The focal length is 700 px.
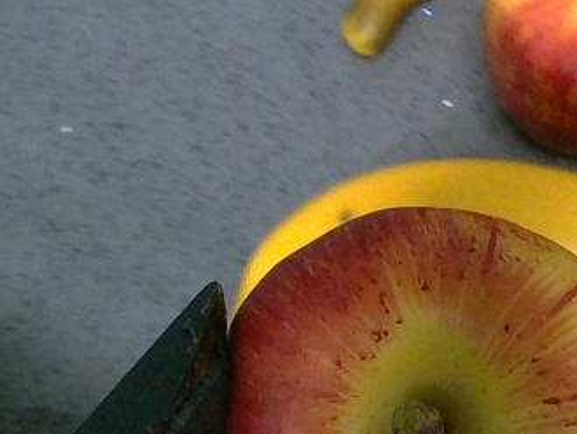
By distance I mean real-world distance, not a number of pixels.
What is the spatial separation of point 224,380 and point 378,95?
16.3 cm

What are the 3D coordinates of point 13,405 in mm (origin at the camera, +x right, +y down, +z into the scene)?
(-81, 55, 222)

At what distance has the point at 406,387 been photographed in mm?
85

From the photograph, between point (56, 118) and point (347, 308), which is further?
point (56, 118)

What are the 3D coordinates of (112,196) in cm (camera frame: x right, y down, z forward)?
(-5.8, -0.7, 24.2)

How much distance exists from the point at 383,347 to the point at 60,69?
8.70 inches

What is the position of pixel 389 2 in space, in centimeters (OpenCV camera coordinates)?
(3.4, -7.3, 23.1)

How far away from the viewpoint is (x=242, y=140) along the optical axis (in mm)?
240

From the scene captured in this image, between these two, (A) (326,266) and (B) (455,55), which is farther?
(B) (455,55)

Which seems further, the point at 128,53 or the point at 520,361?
the point at 128,53

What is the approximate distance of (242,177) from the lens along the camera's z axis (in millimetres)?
234

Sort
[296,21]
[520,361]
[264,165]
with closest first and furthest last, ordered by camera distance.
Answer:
[520,361]
[264,165]
[296,21]

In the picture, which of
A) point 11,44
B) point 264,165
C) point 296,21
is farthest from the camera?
point 11,44

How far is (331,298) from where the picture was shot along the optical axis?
9.0 cm

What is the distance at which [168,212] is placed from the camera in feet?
0.771

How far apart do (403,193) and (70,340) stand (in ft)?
0.375

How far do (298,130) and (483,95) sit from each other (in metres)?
0.064

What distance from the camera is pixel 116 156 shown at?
0.816 feet

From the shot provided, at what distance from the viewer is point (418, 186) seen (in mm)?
180

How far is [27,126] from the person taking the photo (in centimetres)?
26.2

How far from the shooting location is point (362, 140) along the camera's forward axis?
23.0cm

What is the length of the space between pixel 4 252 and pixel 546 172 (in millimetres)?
176
